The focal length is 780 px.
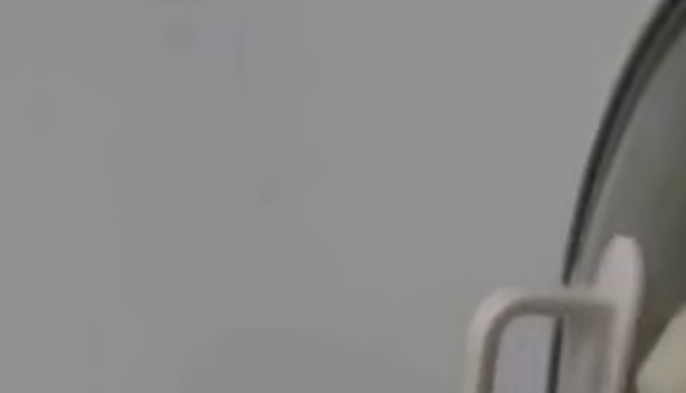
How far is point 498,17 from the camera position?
52.6 centimetres

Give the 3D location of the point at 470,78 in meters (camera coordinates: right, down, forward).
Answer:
(0.086, -0.078, 0.529)

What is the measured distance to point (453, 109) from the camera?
0.530 m

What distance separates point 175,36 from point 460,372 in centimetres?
30.4

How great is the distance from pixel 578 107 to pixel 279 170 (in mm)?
209

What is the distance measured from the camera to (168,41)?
539mm

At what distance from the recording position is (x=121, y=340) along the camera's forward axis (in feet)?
1.814

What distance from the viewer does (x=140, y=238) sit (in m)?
0.548

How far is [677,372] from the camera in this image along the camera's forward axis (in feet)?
0.953

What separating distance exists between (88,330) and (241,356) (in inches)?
4.37

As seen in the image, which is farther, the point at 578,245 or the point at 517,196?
the point at 517,196

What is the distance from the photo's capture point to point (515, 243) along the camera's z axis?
53.3 cm

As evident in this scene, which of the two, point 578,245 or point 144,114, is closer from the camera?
point 578,245

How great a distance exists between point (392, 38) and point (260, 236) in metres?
0.161

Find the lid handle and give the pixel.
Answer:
(479, 389)

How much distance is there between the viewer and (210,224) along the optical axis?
54.3 centimetres

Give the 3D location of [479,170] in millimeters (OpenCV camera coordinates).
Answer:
(94, -17, 531)

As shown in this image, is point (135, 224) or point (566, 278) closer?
point (566, 278)
